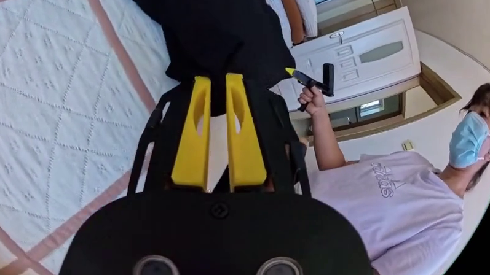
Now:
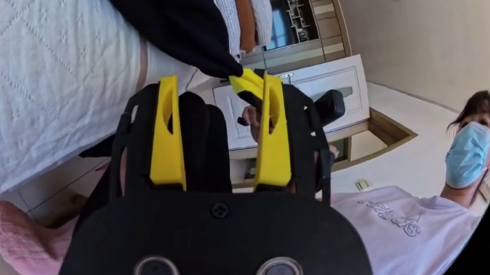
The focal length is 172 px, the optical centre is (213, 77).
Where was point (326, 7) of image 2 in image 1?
out of view
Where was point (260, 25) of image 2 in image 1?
[306, 19]
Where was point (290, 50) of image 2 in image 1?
[339, 1]
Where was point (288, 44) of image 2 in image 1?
out of view
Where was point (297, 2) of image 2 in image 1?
out of view
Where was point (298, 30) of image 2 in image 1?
out of view
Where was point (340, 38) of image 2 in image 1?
out of view
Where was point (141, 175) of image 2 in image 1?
on the gripper
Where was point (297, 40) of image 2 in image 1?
out of view
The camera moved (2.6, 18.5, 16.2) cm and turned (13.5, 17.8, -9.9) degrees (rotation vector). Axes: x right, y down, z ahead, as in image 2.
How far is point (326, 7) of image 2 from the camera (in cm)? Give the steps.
Match in image 1: out of view, so can't triangulate
Estimated depth ≈ 321.3 cm
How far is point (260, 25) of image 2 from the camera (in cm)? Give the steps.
Match in image 1: (306, 19)
Lens distortion: too large to triangulate
Estimated depth ≈ 63.8 cm
